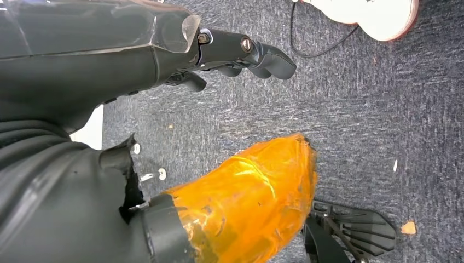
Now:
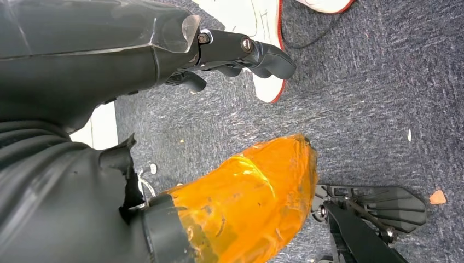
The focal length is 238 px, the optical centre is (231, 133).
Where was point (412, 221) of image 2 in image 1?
[381, 245]
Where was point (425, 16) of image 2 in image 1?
[434, 53]
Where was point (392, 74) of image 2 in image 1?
[390, 103]
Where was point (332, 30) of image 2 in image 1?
[342, 47]
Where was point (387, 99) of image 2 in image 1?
[381, 126]
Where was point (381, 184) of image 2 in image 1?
[359, 206]
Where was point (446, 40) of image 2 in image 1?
[448, 82]
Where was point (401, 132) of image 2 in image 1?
[388, 161]
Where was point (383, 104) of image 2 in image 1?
[377, 131]
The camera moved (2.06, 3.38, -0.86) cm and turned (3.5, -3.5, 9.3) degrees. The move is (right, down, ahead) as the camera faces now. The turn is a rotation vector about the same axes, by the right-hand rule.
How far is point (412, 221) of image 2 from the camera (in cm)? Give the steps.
Same point in image 1: (381, 245)
Lens distortion: small
Corrected for the turn = (381, 245) rotated by (-3.5, 3.5, -9.3) degrees = (426, 240)
Disparity in y = 240 - 221 = 19 px
Pixels from centre = 240 - 133 = 107 px
Depth = (focal length * move down - pixels from centre * move ahead) / disparity = (238 * 3.38 - 107 * (-0.86)) / 19 = (804.44 - (-92.02)) / 19 = 896.46 / 19 = 47.2 cm
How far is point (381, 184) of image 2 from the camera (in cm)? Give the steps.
Same point in image 1: (359, 206)
Lens distortion: small
Corrected for the turn = (359, 206) rotated by (-3.5, 3.5, -9.3) degrees = (393, 201)
Disparity in y = 201 - 184 = 17 px
Pixels from centre = 201 - 133 = 68 px
Depth = (focal length * move down - pixels from centre * move ahead) / disparity = (238 * 3.38 - 68 * (-0.86)) / 17 = (804.44 - (-58.48)) / 17 = 862.92 / 17 = 50.8 cm
